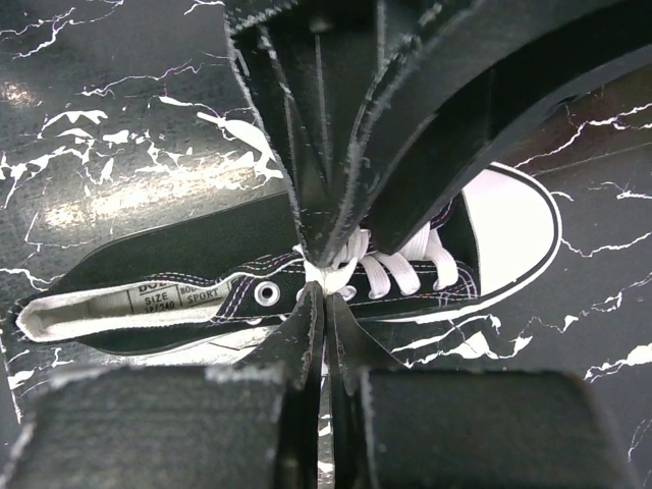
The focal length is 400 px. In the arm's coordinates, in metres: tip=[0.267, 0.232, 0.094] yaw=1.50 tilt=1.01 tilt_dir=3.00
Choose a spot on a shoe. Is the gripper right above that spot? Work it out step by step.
Shoe: at (146, 294)
Where the gripper would land: (325, 300)
Offset right in the picture ≈ -0.076 m
Offset up in the picture ≈ 0.003 m
Picture right, in the arm's axes = (cos(yaw), sin(yaw)) = (cos(1.50), sin(1.50)) = (0.071, 0.997)
Picture up, in the arm's axes = (-sin(yaw), cos(yaw)) = (-0.997, 0.071)
Move = offset right · picture right + offset up · picture up = -0.076 · (0.071, 0.997) + 0.003 · (-0.997, 0.071) = (-0.008, -0.076) m
Target = tip + move = (0.267, 0.232) + (-0.008, -0.076) = (0.259, 0.156) m
Distance to move = √((-0.008)² + (-0.076)²) = 0.076 m
Lined up (within 0.02 m)? 0.076 ≥ 0.02, so no
